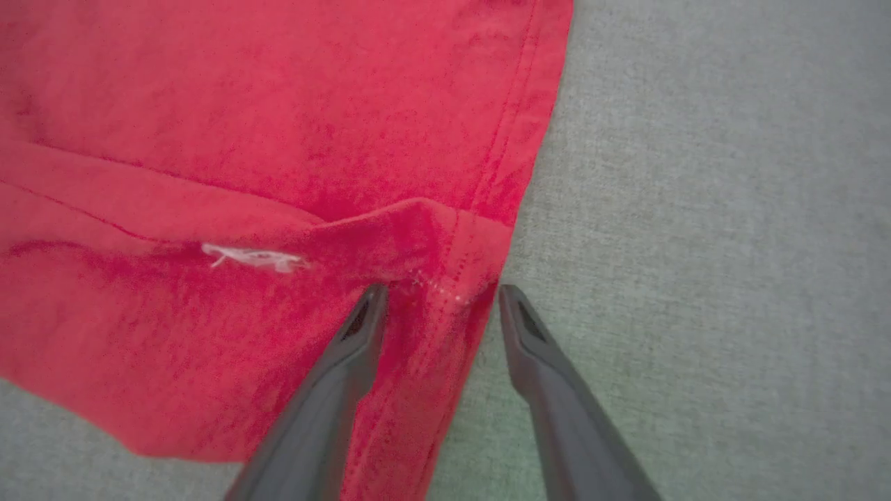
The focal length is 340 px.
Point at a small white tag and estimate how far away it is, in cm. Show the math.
Position in the image: (255, 257)
Edges: (209, 254), (295, 265)
Apparent span = √((295 - 209)² + (265 - 254)²) = 87 px
Actual span ≈ 2.8 cm
Depth = focal length · actual span / apparent span = 340 · 2.8 / 87 = 10.9 cm
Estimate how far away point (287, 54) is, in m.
0.135
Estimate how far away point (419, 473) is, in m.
0.101
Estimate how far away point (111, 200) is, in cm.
11.3
